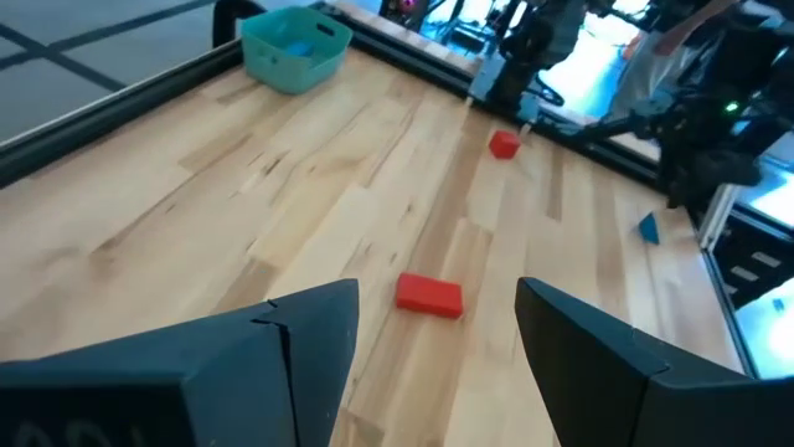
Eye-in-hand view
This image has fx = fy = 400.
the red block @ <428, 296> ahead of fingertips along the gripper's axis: 22.9 cm
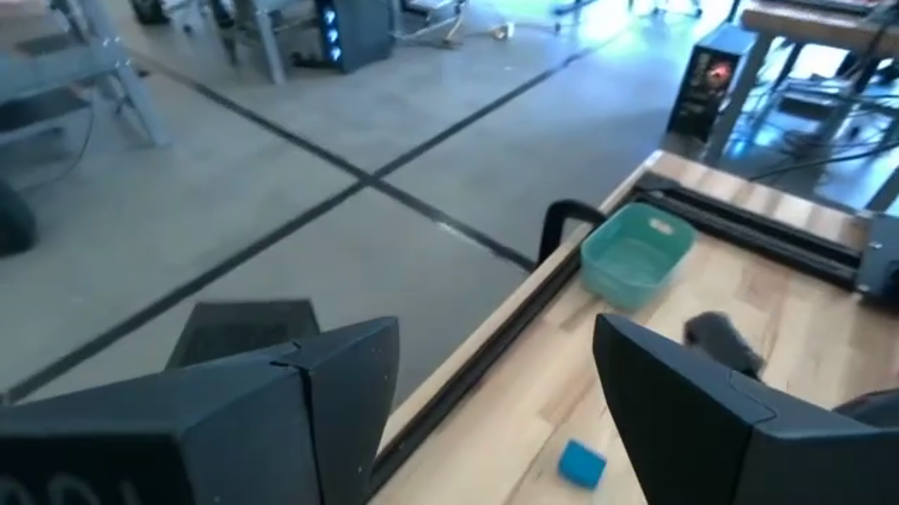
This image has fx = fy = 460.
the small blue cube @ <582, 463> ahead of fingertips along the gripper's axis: 24.0 cm
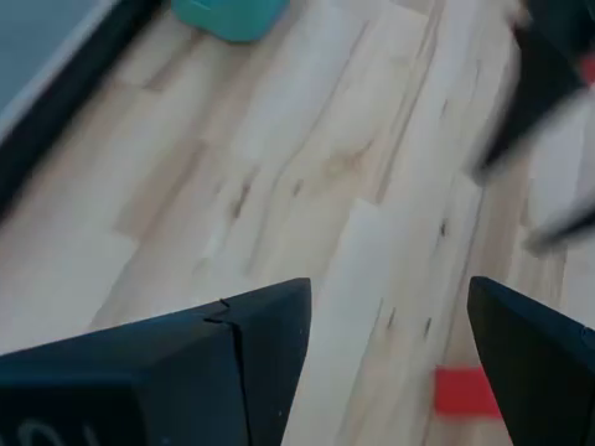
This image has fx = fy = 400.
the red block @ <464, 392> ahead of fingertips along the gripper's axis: 11.4 cm
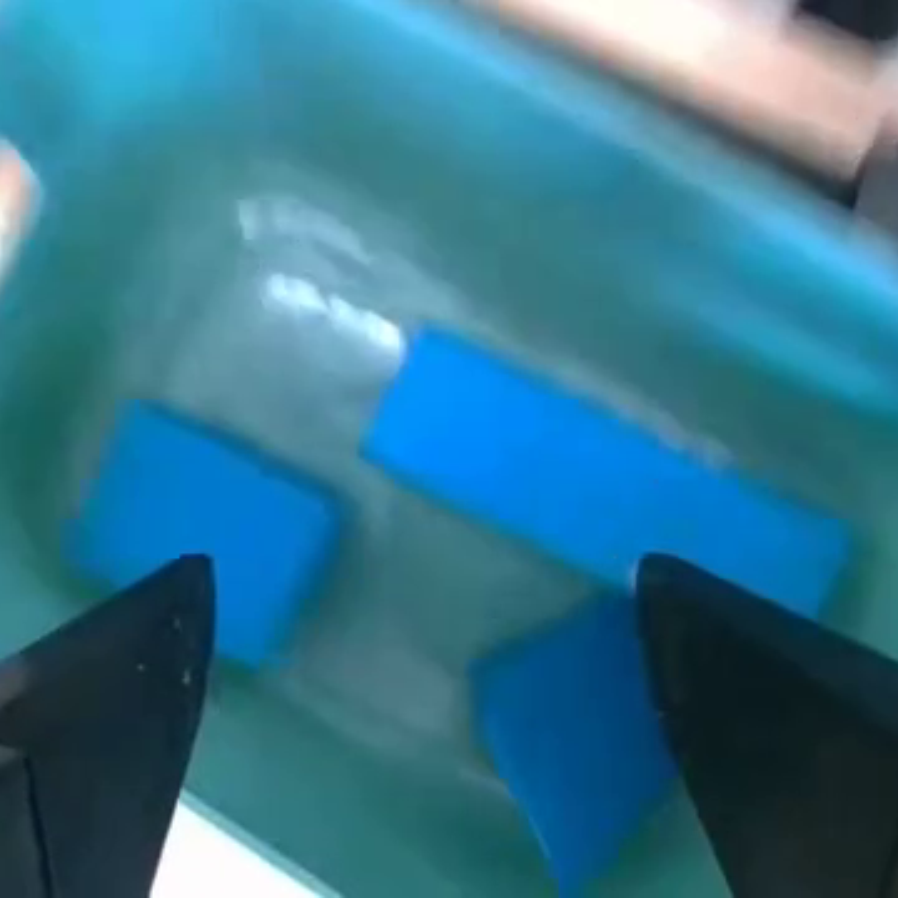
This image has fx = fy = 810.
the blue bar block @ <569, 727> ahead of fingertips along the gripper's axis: 1.4 cm
